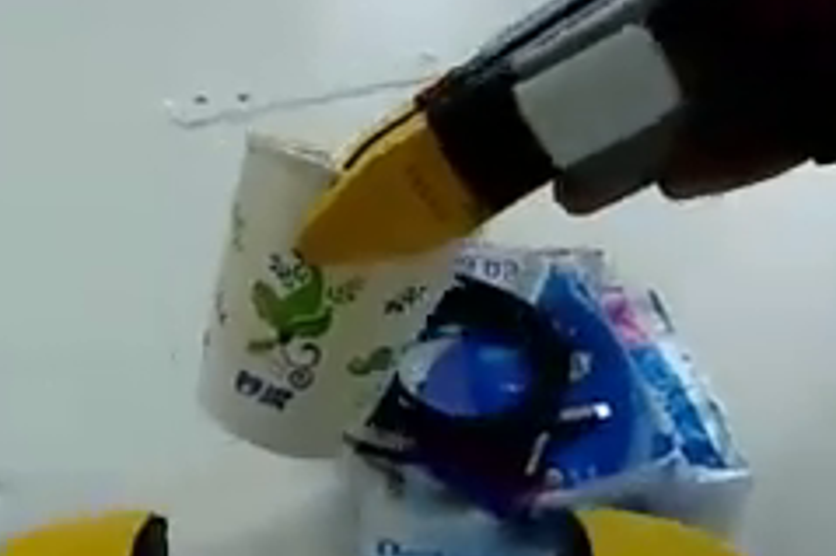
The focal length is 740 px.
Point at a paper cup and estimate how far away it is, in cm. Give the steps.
Pixel: (281, 344)
Edges: (221, 256), (393, 362)
Apparent size = √((393 − 221)² + (362 − 256)²) = 202 px
Actual size ≈ 5.6 cm
Distance = focal length × actual size ÷ apparent size = 740 × 5.6 ÷ 202 = 20.5 cm
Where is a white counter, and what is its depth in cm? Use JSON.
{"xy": [64, 134], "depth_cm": 52.5}
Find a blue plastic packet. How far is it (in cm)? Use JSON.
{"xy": [606, 414], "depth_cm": 28.9}
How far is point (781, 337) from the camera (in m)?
0.368
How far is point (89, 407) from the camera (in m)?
0.304
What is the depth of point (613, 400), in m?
0.292
